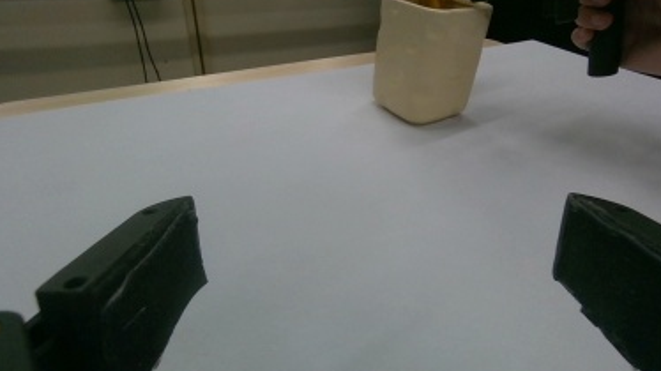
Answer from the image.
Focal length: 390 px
Edge to edge, the cream square cup at (428, 45) spans ten centimetres.
In this image, the depth of the cream square cup at (428, 45) is roughly thirty-three centimetres.
